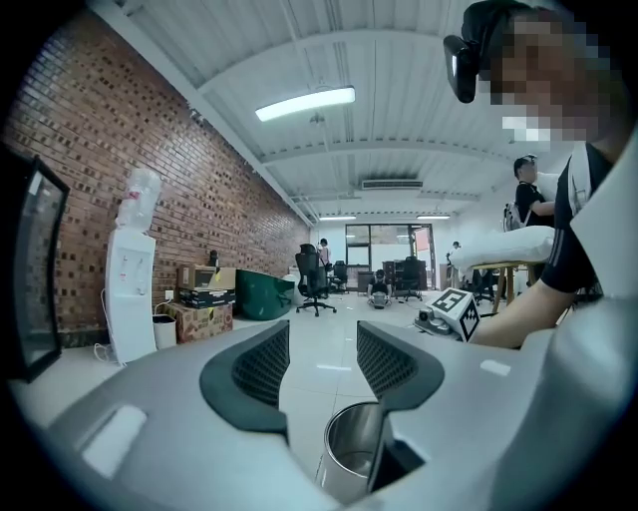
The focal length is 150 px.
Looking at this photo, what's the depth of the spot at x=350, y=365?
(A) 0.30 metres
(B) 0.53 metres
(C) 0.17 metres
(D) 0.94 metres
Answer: D
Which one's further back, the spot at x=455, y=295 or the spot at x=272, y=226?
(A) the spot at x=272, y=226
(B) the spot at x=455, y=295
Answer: A
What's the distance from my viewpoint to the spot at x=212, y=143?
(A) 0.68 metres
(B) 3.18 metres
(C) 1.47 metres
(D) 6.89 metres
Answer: C
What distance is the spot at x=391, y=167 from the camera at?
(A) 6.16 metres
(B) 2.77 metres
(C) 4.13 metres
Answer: B
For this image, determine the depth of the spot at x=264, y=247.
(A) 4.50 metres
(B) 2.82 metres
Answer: B
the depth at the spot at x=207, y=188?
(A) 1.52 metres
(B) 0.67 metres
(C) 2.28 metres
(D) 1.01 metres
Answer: A
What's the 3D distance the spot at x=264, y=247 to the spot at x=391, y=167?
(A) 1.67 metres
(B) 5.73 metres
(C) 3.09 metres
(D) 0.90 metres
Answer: C
